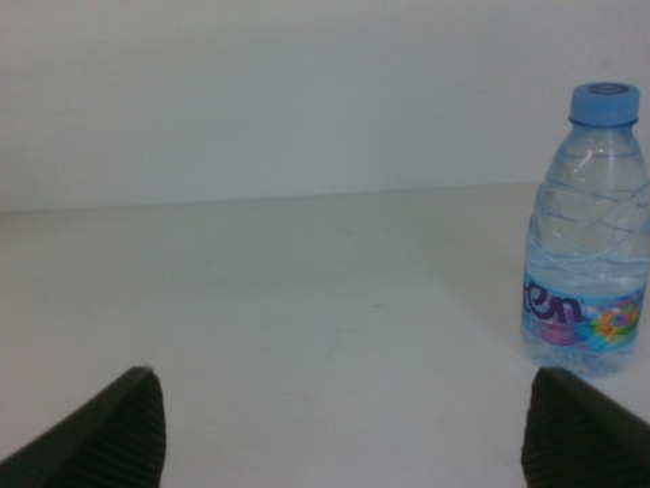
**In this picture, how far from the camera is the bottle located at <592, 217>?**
31.2 cm

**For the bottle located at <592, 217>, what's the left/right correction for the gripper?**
right: 13.5 cm

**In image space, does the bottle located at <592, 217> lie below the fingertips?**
no

